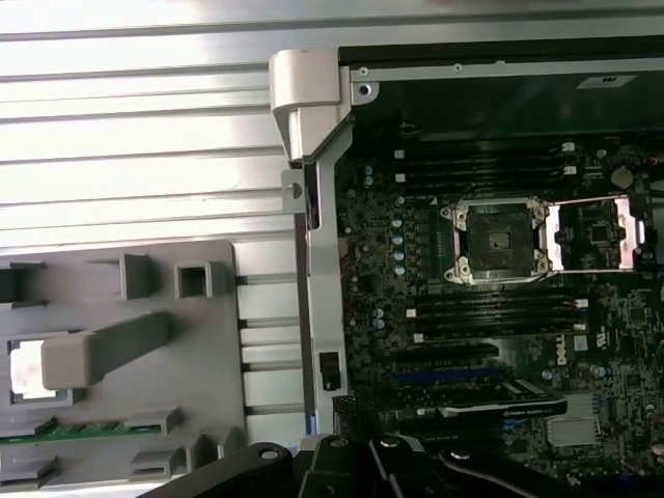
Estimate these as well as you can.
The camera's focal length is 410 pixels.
Input: So how far away from us is the point at column 649, row 246 in this picture? Answer in mm.
Output: 366 mm
Input: So how far away from us is the point at column 519, row 213 in this picture? Answer in mm.
Output: 362 mm
Input: So how far away from us is the point at column 178, row 225 in this picture? Answer in mm.
Output: 379 mm
Input: So how far away from us is the point at column 396, row 314 in this picture? Answer in mm.
Output: 359 mm
